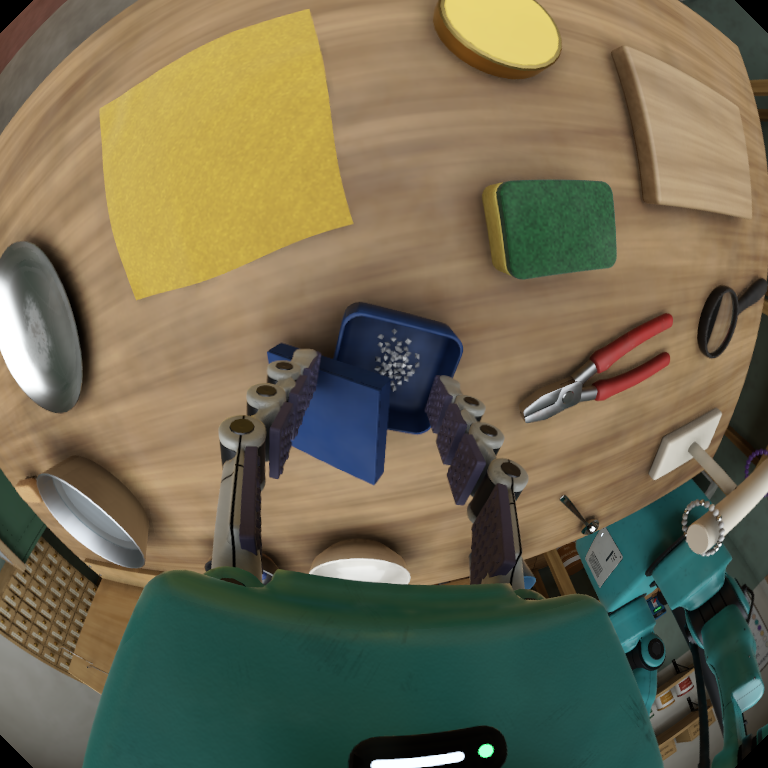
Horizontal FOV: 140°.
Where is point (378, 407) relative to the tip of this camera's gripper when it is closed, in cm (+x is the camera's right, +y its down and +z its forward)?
(0.1, 0.5, 0.5)

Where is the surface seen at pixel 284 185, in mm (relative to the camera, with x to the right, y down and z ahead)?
(-56, -112, 146)

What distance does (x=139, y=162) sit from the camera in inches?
4.75

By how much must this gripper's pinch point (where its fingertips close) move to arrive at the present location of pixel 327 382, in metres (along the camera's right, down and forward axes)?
(-0.025, -0.007, 0.013)

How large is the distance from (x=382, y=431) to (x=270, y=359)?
7.8cm

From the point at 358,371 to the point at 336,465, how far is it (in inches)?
2.89

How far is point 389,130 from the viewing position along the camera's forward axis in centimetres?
13.4

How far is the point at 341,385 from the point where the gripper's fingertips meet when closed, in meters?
0.02

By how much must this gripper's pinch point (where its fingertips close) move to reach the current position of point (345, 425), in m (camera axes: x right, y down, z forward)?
(-0.017, 0.017, 0.024)

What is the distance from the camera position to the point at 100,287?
0.16 m

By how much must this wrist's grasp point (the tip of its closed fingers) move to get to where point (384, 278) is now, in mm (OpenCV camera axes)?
(4, -69, 28)

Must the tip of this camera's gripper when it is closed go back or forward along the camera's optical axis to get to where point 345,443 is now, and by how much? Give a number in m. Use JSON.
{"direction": "forward", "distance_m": 0.033}

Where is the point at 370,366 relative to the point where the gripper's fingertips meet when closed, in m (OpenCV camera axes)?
(-0.005, -0.018, 0.054)

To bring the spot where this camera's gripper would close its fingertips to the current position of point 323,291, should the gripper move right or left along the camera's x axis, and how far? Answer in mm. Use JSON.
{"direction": "left", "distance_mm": 32}

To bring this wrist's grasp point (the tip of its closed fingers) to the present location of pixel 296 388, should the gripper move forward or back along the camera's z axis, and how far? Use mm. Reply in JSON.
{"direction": "back", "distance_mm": 32}

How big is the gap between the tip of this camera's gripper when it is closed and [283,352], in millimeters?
64

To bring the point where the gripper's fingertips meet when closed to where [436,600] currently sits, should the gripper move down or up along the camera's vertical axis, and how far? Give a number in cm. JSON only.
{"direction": "down", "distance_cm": 2.9}

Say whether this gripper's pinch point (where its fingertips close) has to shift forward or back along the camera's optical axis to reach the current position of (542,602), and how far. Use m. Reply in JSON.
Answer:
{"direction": "back", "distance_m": 0.108}

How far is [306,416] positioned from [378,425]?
5.1 centimetres

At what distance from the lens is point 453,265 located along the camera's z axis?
17.6 centimetres
